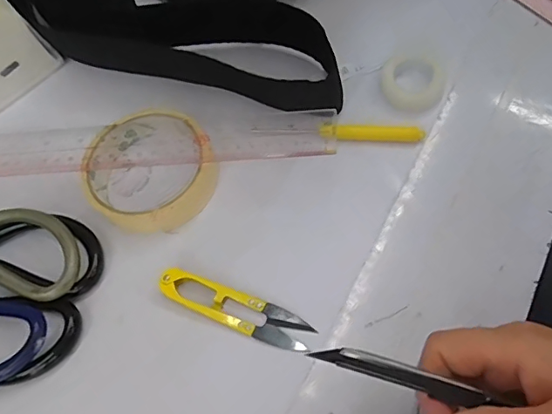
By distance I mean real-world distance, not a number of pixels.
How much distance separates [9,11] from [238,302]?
0.275 meters

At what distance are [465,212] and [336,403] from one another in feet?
0.491

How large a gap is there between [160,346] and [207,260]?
0.058 meters

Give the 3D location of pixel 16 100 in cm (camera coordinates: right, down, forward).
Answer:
(-21.0, -8.8, 42.6)

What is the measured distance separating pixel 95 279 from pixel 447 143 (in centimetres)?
26.3

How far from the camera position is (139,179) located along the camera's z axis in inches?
14.95

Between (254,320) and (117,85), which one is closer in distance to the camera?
(254,320)

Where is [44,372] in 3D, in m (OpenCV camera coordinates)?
(-0.142, 0.102, 0.337)

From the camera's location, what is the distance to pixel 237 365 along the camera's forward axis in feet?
1.022

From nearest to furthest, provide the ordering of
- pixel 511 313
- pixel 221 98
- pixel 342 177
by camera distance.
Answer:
1. pixel 511 313
2. pixel 342 177
3. pixel 221 98

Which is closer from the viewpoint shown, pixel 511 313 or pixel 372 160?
pixel 511 313

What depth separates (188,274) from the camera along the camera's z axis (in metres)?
0.334

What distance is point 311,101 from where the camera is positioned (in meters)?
0.375

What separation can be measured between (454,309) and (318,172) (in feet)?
0.426

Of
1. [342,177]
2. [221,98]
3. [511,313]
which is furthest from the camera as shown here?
[221,98]

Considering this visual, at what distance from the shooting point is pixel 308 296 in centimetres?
32.2

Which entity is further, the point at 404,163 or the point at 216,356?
the point at 404,163

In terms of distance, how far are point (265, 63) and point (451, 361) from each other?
277mm

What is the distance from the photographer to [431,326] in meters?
0.301

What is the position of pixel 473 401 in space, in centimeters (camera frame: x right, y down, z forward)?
(9.4, 9.2, 23.0)

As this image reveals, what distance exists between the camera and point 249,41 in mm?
410

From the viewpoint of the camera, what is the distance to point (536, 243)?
1.020 feet

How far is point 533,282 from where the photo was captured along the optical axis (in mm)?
301
